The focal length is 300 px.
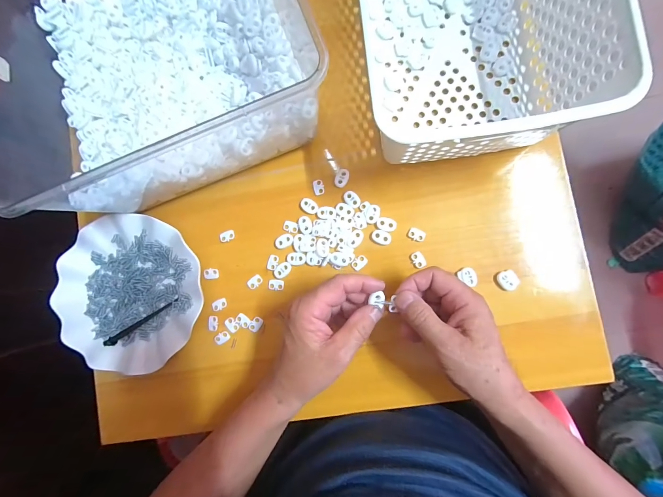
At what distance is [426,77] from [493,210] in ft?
0.575

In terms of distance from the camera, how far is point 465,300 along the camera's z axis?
0.863ft

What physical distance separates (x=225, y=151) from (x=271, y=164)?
54 millimetres

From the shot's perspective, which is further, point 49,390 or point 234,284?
point 49,390

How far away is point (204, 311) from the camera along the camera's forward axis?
36.1cm

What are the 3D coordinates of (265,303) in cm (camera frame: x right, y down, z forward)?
(-7.9, 6.6, 35.8)

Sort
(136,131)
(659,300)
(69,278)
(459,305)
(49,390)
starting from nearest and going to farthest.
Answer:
(459,305) < (136,131) < (69,278) < (49,390) < (659,300)

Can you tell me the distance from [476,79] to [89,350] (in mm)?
558

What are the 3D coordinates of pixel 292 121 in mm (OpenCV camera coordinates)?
(-39, -128, 300)

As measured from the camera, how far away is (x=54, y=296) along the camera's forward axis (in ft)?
1.171

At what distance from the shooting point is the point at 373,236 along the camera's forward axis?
1.140ft

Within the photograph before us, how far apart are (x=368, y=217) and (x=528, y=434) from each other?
24.7 cm

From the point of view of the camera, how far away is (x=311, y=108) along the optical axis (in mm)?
293

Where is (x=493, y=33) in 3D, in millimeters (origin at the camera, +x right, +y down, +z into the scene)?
(187, -248, 342)

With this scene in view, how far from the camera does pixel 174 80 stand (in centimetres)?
34.7

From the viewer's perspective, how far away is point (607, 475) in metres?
0.247

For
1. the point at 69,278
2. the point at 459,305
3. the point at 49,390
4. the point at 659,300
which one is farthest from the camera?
the point at 659,300

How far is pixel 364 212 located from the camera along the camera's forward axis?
350 millimetres

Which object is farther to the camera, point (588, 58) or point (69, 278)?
point (69, 278)

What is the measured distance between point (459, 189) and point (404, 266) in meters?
0.107

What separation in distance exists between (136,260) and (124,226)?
0.044m

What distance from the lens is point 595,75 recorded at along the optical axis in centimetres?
26.1

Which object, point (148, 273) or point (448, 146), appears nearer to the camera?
point (448, 146)
